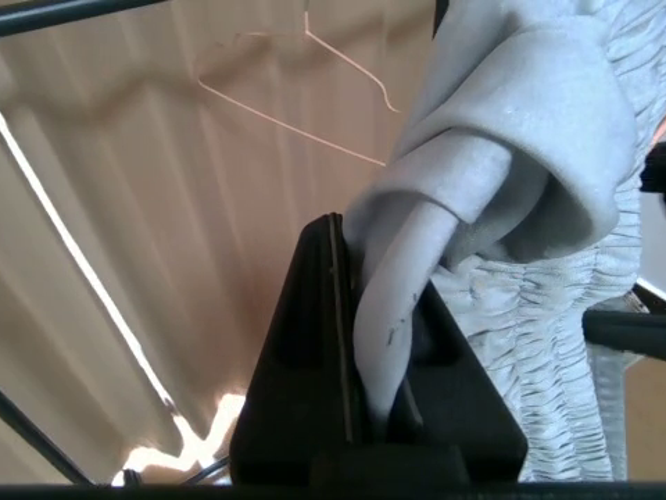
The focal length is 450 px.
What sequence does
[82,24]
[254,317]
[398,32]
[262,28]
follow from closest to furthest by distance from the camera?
1. [82,24]
2. [262,28]
3. [398,32]
4. [254,317]

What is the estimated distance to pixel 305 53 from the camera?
2.462 ft

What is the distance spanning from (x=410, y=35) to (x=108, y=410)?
102.1 cm

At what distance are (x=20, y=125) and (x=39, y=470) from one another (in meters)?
0.85

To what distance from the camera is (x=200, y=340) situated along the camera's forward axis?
1008 mm

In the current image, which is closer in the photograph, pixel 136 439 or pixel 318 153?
pixel 318 153

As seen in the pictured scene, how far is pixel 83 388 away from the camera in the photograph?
94.3 centimetres

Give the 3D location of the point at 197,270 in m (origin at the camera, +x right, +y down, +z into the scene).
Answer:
(-0.263, 0.037, 0.869)

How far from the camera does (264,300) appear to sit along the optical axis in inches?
41.01

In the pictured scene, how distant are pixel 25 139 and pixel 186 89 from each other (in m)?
0.23

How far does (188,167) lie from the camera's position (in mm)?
726

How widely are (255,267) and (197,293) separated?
0.13 m

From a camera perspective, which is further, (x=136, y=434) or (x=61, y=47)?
(x=136, y=434)

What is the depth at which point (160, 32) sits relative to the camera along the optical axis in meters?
0.60

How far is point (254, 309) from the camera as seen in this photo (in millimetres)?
1037

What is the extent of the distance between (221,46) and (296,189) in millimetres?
309

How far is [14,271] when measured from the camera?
696 millimetres

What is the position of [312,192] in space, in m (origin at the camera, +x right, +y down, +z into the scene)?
(-0.043, -0.122, 0.940)

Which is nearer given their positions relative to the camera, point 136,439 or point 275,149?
point 275,149

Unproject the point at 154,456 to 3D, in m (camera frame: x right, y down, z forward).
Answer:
(-0.462, 0.533, 1.150)

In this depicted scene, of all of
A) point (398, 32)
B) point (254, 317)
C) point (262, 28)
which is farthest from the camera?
point (254, 317)

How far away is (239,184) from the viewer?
82.8 centimetres

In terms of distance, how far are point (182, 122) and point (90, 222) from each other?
0.679 ft
